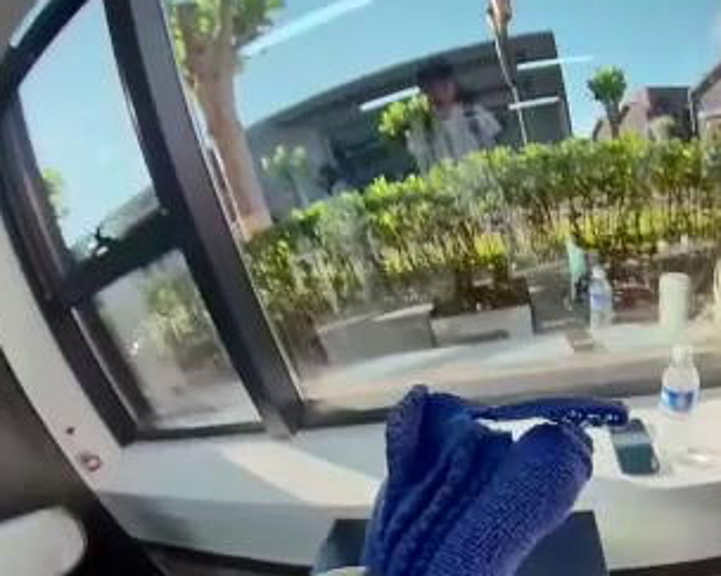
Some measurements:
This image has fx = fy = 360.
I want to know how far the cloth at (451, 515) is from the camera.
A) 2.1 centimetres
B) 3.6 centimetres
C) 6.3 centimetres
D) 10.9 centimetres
C
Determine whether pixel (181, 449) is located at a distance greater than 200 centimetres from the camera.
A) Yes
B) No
B
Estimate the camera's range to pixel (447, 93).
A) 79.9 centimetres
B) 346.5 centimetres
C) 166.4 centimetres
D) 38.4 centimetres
A
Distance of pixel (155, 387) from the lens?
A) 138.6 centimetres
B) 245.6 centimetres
A
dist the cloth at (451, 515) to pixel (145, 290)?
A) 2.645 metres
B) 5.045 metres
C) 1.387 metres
C
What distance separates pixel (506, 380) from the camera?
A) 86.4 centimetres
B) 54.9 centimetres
A
